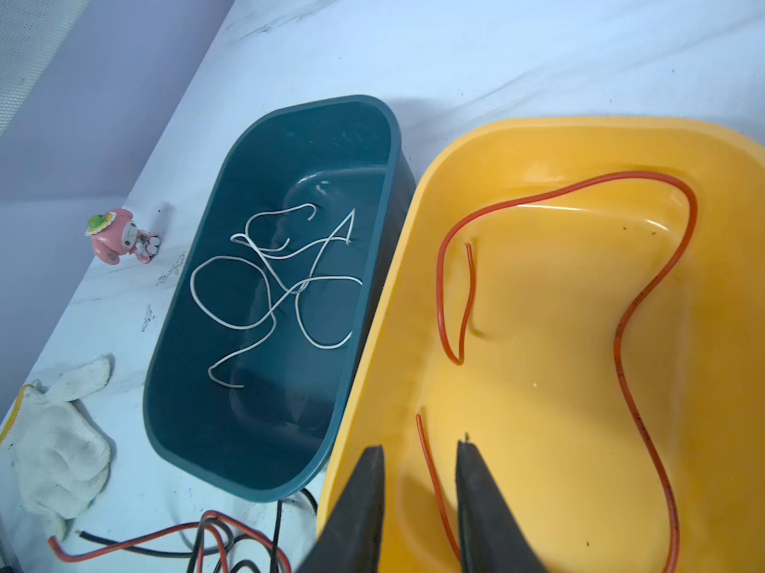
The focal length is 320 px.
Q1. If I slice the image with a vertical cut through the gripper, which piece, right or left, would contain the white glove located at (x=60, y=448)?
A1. Left

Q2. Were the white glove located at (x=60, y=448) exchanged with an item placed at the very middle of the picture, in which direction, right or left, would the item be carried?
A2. Left

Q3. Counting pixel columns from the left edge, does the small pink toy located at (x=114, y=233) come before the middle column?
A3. Yes

